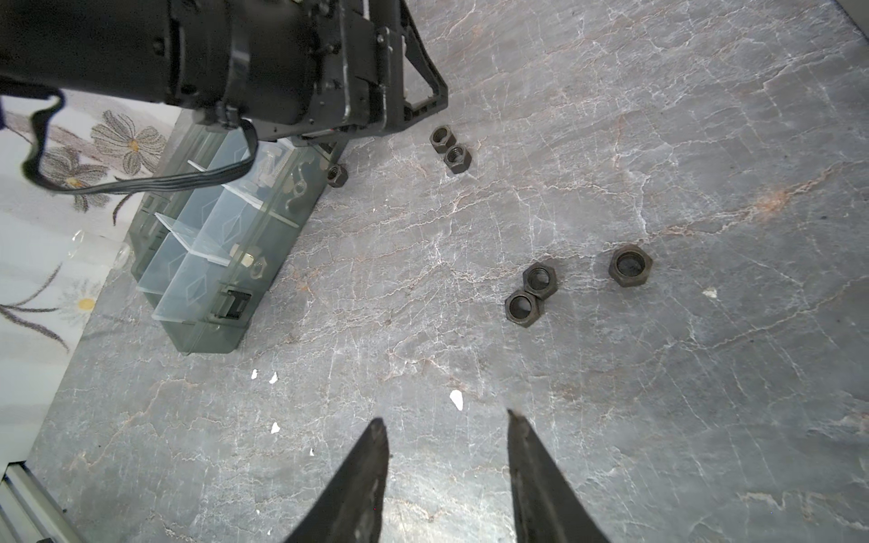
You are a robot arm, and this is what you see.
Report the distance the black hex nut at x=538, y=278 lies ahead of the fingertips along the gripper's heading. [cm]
Looks like 12.0 centimeters.
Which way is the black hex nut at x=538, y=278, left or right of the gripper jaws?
Confirmed: right.
